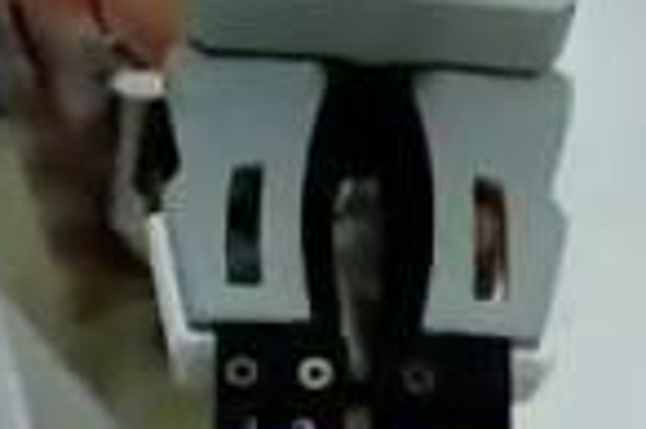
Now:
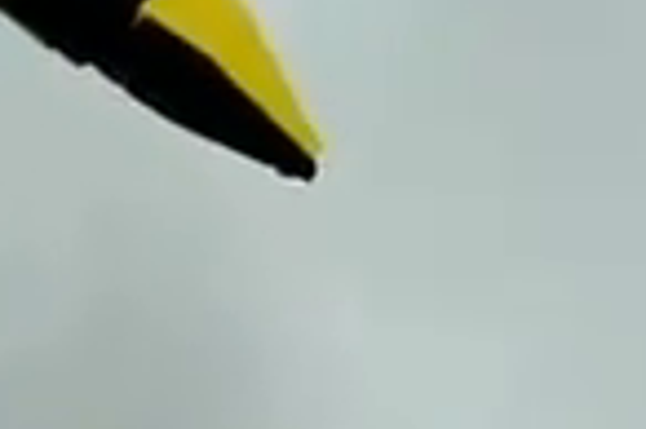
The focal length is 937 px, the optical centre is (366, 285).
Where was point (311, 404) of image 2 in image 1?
out of view
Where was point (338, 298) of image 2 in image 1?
out of view
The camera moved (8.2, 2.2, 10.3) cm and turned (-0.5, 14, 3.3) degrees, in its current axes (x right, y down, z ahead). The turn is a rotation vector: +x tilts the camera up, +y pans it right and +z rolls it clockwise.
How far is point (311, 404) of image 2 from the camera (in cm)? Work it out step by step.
Match in image 1: out of view, so can't triangulate
Depth ≈ 27.8 cm
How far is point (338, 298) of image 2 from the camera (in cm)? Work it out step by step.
Match in image 1: out of view, so can't triangulate
Depth ≈ 30.6 cm
